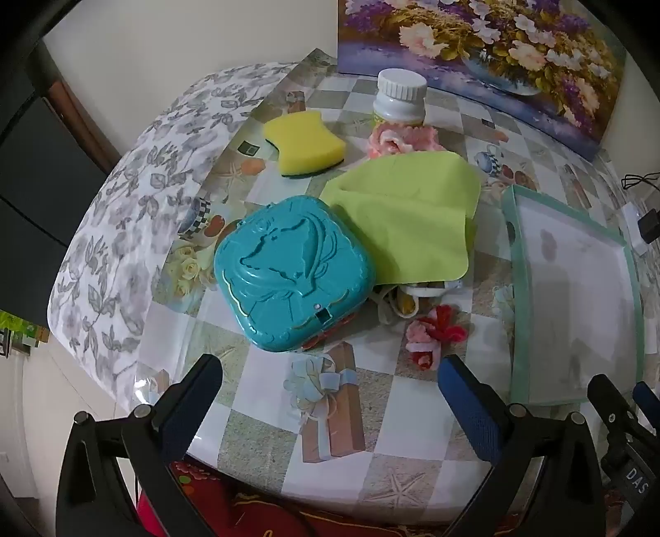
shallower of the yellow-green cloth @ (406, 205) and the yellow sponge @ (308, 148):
yellow-green cloth
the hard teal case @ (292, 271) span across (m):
0.078
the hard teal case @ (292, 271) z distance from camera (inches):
5.2
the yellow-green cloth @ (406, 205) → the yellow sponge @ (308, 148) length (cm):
16.0
